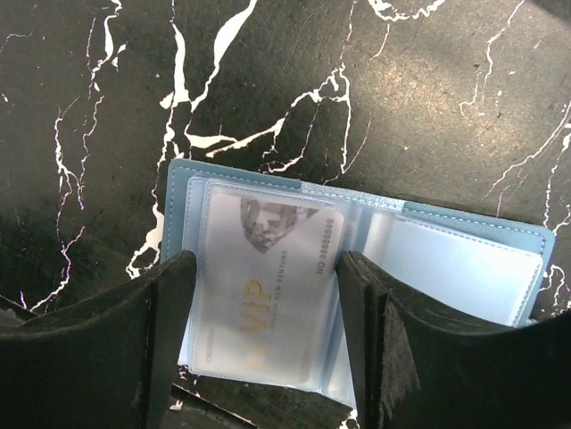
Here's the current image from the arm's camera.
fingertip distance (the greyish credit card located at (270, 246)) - 0.6 cm
